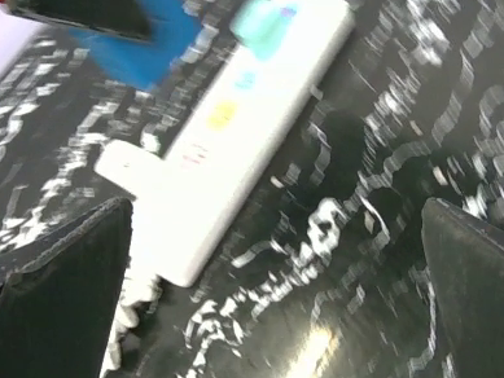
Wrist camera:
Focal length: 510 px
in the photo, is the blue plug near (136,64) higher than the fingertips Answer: Yes
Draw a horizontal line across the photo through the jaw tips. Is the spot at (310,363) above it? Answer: No
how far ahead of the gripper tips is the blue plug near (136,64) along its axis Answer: Around 17.1 centimetres
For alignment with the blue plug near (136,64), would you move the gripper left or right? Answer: Left
